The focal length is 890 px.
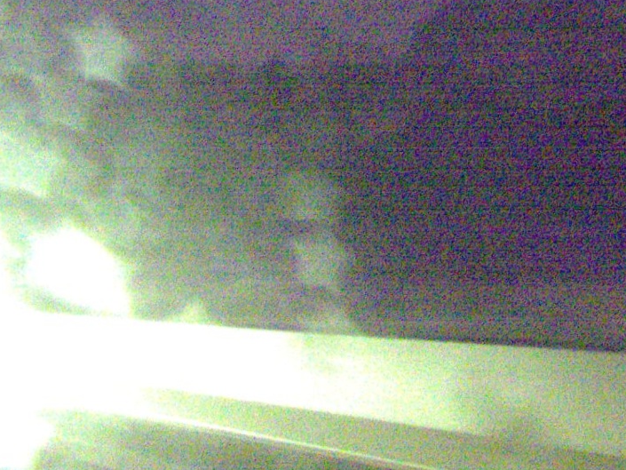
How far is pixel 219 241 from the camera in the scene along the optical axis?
53199mm

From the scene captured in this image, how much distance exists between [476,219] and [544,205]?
135 inches

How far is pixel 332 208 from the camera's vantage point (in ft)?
159

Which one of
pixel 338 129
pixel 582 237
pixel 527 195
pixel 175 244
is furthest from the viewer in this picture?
pixel 175 244

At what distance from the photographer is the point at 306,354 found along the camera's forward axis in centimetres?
716

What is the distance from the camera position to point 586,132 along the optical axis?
139 feet

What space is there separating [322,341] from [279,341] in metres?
0.54

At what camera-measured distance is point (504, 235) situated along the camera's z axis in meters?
37.8

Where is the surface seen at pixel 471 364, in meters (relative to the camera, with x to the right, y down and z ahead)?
(1.09, 0.86, 5.96)

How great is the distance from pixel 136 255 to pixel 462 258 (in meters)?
26.1

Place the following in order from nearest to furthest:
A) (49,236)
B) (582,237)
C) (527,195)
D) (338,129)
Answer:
(582,237) < (527,195) < (338,129) < (49,236)

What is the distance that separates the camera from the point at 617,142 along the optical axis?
1445 inches

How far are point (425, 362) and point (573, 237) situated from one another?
30345 millimetres

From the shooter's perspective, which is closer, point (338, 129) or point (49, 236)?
point (338, 129)

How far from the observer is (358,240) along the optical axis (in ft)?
144

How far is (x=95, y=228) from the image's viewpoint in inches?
2643

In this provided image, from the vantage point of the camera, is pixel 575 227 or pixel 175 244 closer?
pixel 575 227

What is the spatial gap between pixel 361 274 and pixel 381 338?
35659 mm

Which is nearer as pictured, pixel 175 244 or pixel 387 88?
pixel 387 88

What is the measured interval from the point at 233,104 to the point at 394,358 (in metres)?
52.4

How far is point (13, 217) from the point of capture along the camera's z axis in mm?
69327

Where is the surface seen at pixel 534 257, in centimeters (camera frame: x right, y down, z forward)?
(908, 89, 3575)

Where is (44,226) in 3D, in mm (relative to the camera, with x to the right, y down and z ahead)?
(-19997, -640, 67990)
